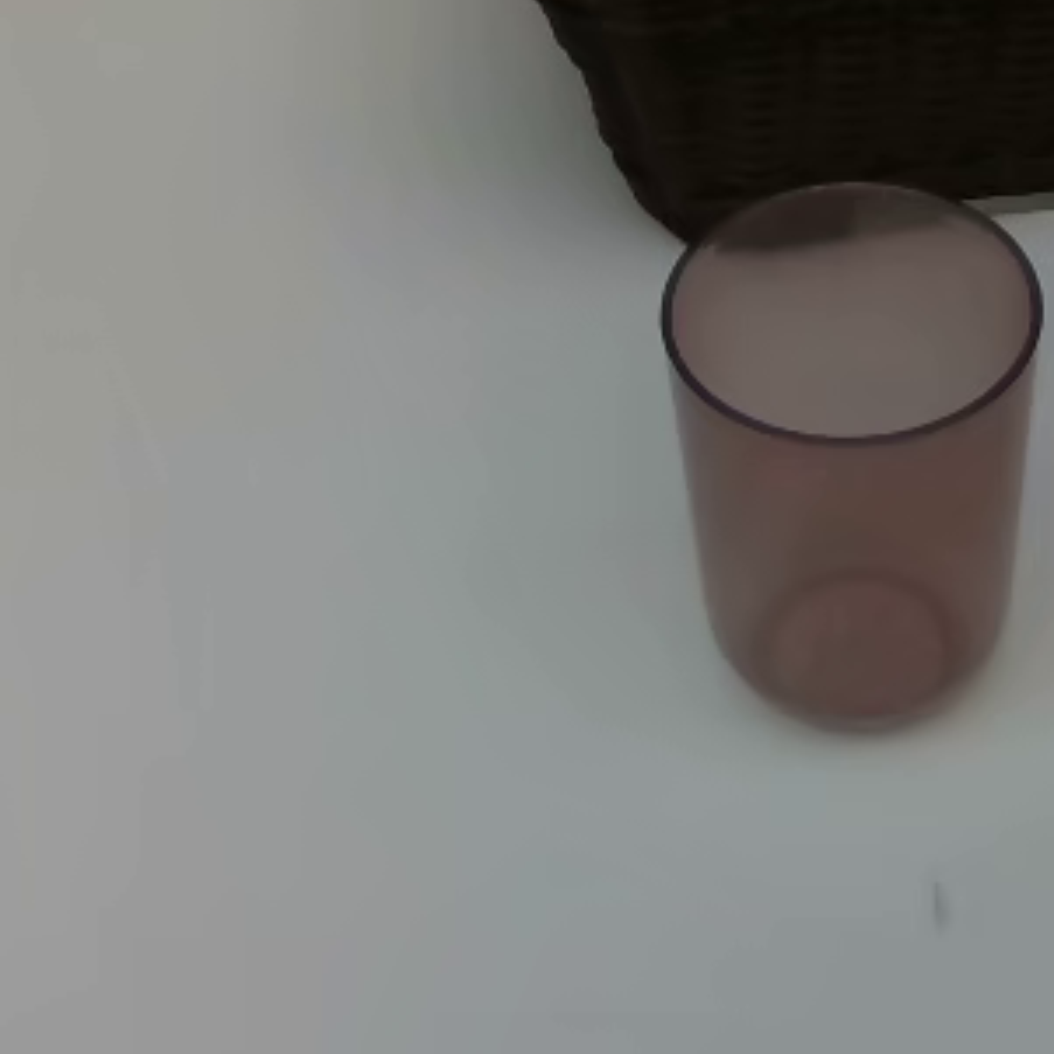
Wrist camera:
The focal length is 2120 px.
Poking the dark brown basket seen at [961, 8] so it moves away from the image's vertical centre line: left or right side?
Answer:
left
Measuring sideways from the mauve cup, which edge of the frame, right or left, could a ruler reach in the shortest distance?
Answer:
right
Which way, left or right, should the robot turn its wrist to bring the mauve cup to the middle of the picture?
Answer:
right
